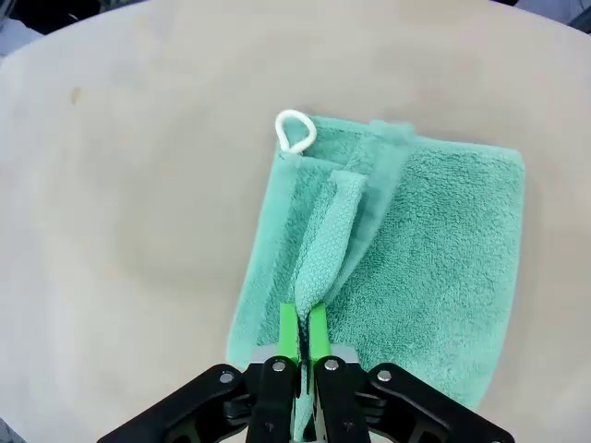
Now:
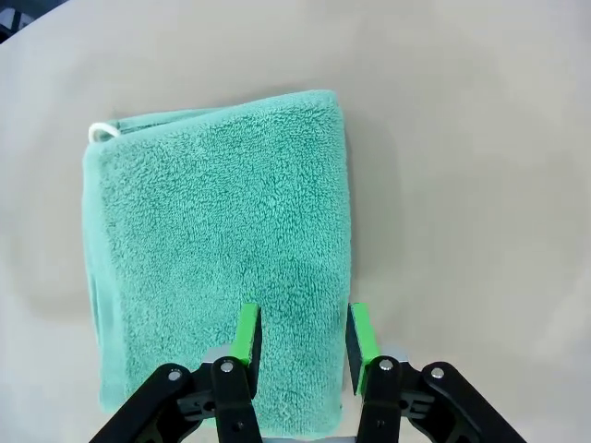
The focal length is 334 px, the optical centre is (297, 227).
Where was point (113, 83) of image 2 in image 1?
[307, 79]
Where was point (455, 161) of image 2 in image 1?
[577, 225]
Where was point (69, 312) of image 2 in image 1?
[187, 288]
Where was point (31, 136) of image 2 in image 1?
[190, 100]
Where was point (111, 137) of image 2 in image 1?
[300, 128]
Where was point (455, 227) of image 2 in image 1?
[568, 278]
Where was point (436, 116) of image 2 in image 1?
[570, 188]
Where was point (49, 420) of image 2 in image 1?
[98, 392]
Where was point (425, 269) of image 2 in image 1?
[541, 307]
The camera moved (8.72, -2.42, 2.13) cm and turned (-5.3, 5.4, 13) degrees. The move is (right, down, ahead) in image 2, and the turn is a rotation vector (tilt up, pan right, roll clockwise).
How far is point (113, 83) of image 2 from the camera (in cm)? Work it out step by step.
Same point in image 1: (307, 79)
Lens distortion: too large to triangulate
Depth ≈ 19.1 cm
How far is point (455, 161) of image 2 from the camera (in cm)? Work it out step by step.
Same point in image 1: (577, 225)
Lens distortion: too large to triangulate
Depth ≈ 17.6 cm
